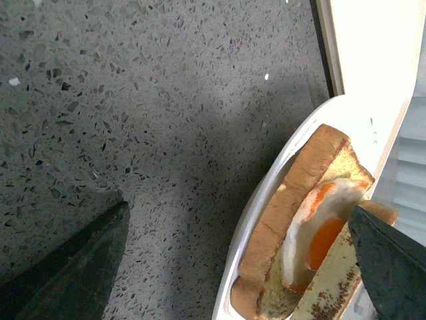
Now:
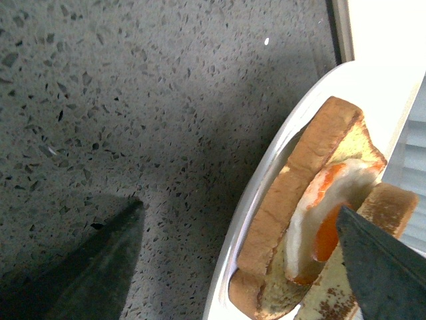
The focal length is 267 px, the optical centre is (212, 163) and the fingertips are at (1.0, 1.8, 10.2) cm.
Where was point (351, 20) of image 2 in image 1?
[339, 53]
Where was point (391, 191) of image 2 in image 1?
[373, 209]
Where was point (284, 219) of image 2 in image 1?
[281, 231]
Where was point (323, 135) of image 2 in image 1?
[315, 158]
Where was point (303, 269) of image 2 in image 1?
[298, 277]
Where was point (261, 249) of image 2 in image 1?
[260, 258]
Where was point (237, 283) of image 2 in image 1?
[239, 289]
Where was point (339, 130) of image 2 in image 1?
[328, 154]
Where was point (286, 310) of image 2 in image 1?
[282, 316]
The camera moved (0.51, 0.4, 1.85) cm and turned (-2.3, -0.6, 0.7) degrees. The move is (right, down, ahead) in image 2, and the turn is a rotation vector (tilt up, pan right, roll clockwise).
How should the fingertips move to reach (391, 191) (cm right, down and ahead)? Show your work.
In image 1: (373, 209)
Lens distortion: small, but the parallax is too slight for a reliable depth
Depth by eye ~ 12.5 cm
Right of the camera = (x - centre x) * depth / focal length = (391 - 212) * 12.5 / 267 = 8.4 cm
Down from the camera = (y - centre y) * depth / focal length = (191 - 163) * 12.5 / 267 = 1.3 cm
From the fingertips = (right, down, depth) - fingertips = (8.4, 1.3, 12.5) - (1.0, 1.8, 10.2) = (7.4, -0.5, 2.3) cm
Between the fingers? no
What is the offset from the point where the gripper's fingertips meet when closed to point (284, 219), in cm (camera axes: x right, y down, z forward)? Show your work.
In image 1: (281, 231)
Lens distortion: small
Corrected for the turn = (281, 231) rotated by (2.3, 0.6, -0.7) degrees = (284, 219)
Disparity in x = 284 - 284 = 0 px, too small to triangulate
Depth by eye ~ 13.8 cm
Right of the camera = (x - centre x) * depth / focal length = (284 - 212) * 13.8 / 267 = 3.7 cm
Down from the camera = (y - centre y) * depth / focal length = (219 - 163) * 13.8 / 267 = 2.9 cm
From the fingertips = (right, down, depth) - fingertips = (3.7, 2.9, 13.8) - (1.0, 1.8, 10.2) = (2.7, 1.1, 3.6) cm
Between the fingers? no
